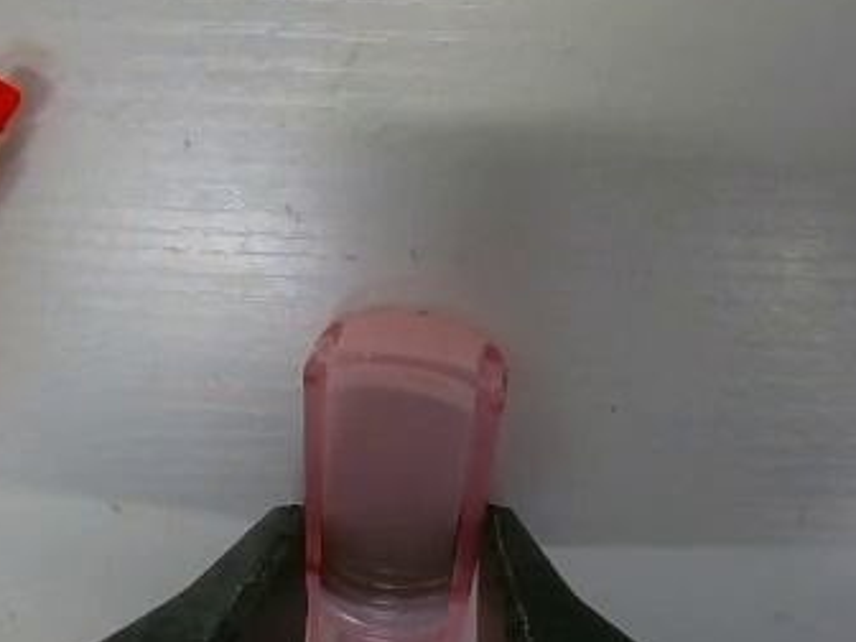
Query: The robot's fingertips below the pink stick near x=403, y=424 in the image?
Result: yes
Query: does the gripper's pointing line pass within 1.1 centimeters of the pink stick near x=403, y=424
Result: no
